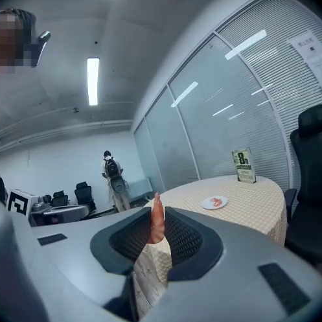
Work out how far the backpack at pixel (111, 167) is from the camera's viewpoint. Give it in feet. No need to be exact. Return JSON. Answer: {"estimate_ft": 7}
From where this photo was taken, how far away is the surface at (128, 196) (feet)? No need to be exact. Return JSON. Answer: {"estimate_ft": 8}
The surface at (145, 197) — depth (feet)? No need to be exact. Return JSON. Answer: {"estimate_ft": 10}
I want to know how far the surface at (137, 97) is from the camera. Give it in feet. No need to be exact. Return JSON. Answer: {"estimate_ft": 8}
